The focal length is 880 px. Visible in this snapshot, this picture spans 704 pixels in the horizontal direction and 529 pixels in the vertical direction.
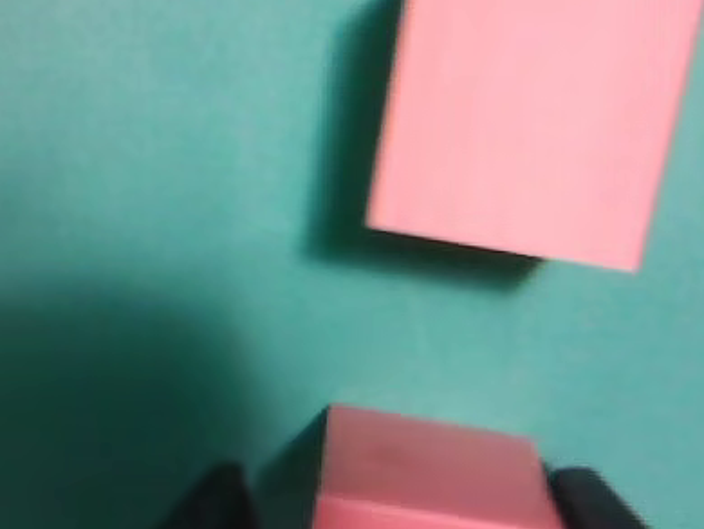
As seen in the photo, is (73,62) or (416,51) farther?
(73,62)

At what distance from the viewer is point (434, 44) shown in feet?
0.300

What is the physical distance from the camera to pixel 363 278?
0.412 ft

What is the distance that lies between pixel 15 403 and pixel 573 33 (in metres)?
0.093

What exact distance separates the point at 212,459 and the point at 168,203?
1.51 inches

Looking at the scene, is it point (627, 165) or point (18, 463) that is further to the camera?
point (18, 463)

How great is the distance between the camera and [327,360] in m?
0.128

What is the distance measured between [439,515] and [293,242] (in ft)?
0.145

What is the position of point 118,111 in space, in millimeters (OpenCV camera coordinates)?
(-31, -21, 121)

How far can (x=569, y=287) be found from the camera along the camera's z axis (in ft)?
0.412

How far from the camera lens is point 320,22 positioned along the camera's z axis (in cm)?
11.7

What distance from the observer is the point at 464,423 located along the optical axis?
130 mm

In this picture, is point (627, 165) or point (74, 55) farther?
point (74, 55)

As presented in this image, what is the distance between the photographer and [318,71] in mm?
119

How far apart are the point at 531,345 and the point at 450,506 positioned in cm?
3.4

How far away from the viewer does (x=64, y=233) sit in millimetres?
125

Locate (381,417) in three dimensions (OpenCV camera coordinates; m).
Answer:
(0.004, 0.022, 0.126)

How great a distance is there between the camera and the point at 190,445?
132 millimetres

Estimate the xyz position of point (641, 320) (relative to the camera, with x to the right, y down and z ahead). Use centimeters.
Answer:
(4.2, 0.8, 12.6)

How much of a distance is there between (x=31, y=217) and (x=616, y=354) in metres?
0.085

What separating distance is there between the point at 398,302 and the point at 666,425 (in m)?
0.044
